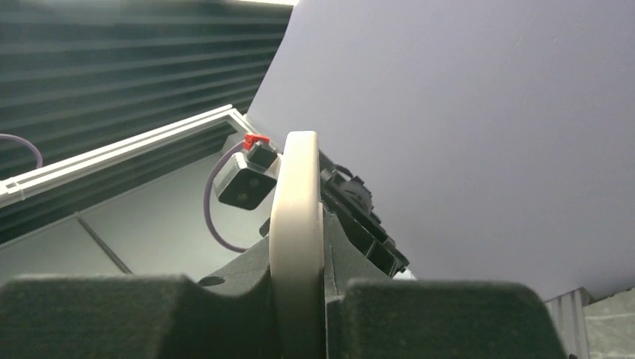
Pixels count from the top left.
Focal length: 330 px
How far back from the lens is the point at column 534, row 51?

21.5 in

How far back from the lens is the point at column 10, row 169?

89.8 in

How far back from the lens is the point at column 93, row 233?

108.4 in

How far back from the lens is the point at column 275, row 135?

36.6 in

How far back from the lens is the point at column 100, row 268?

102.5 in

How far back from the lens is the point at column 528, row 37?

21.3 in

